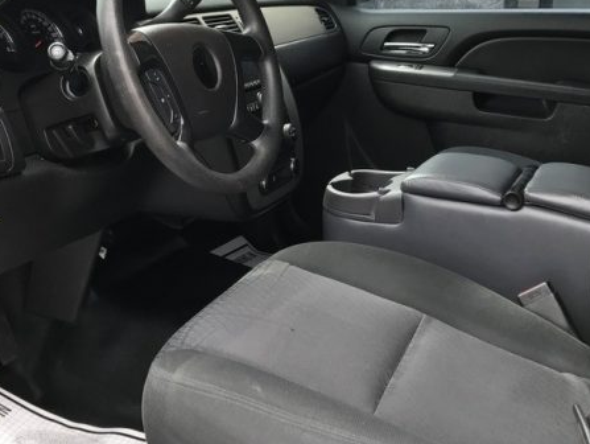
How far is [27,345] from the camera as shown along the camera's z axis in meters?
2.04

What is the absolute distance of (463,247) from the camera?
183 centimetres

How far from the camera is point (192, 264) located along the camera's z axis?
245 cm

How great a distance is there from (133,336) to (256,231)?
24.2 inches

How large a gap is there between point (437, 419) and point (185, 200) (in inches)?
39.6

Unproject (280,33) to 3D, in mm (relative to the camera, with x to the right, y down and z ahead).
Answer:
(-40, -522, 2420)

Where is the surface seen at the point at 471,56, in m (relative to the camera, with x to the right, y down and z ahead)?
(0.52, -0.49, 2.60)

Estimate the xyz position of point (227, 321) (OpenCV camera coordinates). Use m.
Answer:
(-0.10, 0.15, 1.36)

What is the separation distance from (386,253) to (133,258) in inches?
38.2

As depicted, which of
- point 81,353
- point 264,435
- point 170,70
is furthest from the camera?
point 81,353

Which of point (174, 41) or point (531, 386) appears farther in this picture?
point (174, 41)

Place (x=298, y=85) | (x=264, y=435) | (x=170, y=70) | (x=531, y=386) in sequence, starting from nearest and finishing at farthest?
(x=264, y=435)
(x=531, y=386)
(x=170, y=70)
(x=298, y=85)

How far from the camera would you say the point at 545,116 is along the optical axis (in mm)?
2488

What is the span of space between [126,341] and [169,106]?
2.59 ft

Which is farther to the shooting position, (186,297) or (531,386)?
(186,297)

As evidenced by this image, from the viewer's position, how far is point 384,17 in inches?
108

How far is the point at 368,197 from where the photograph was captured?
1927 mm

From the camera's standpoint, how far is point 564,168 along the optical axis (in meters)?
1.90

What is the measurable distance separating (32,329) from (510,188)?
3.72ft

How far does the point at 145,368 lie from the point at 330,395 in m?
0.91

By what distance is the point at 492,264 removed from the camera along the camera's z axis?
180cm

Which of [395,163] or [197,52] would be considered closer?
[197,52]

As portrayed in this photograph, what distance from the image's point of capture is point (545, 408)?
1227 mm
